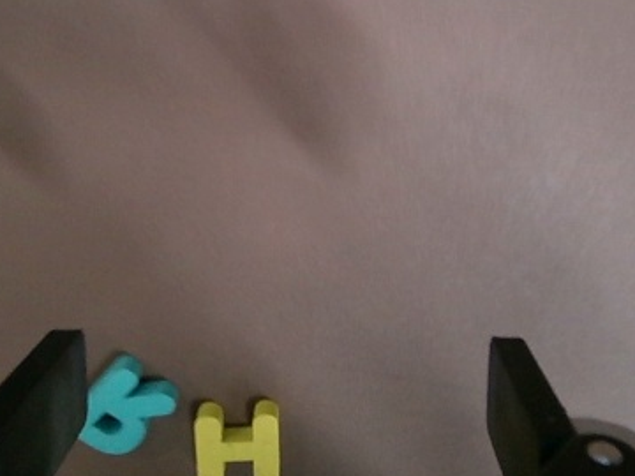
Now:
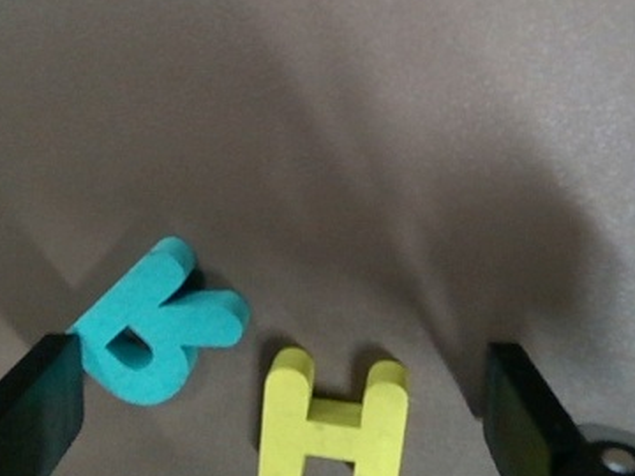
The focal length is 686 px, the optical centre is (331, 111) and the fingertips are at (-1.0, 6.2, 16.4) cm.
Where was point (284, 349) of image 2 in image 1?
[203, 403]
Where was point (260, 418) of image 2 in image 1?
[194, 447]
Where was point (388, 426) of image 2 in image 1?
[268, 437]
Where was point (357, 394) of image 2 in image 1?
[249, 421]
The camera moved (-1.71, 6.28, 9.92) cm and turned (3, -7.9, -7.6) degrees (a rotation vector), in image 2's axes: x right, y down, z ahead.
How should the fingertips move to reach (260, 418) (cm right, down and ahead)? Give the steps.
Match in image 1: (194, 447)
Lens distortion: small
Without the rotation = (194, 447) rotated by (-3, 7.9, 7.6) degrees = (242, 469)
Parallax in y = 469 − 418 = 51 px
Pixels from centre = 469 − 111 = 358 px
Depth = (focal length × move down − pixels from centre × move ahead) / parallax = (686 × 6.28 − 358 × 9.92) / 51 = (4308.08 − 3551.36) / 51 = 756.72 / 51 = 14.8 cm
Right of the camera = (x − centre x) × depth / focal length = (260 − 331) × 14.8 / 686 = -1.5 cm
Down from the camera = (y − centre y) × depth / focal length = (418 − 111) × 14.8 / 686 = 6.6 cm
Offset = (right, down, depth) − fingertips = (-1.5, 6.6, 14.8) − (-1.0, 6.2, 16.4) = (-0.5, 0.4, -1.6) cm
Would the fingertips close on that exact spot? yes
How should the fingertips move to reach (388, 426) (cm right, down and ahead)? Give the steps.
Match in image 1: (268, 437)
Lens distortion: small
Without the rotation = (268, 437) rotated by (-3, 7.9, 7.6) degrees = (316, 474)
Parallax in x = 316 − 388 = -72 px
Pixels from centre = 316 − 331 = -15 px
Depth = (focal length × move right − pixels from centre × move ahead) / parallax = (686 × (-1.71) − (-15) × 9.92) / (-72) = (-1173.06 − (-148.8)) / (-72) = -1024.26 / (-72) = 14.2 cm
Right of the camera = (x − centre x) × depth / focal length = (388 − 331) × 14.2 / 686 = 1.2 cm
Down from the camera = (y − centre y) × depth / focal length = (426 − 111) × 14.2 / 686 = 6.5 cm
Offset = (right, down, depth) − fingertips = (1.2, 6.5, 14.2) − (-1.0, 6.2, 16.4) = (2.2, 0.3, -2.2) cm
Would the fingertips close on that exact spot? maybe
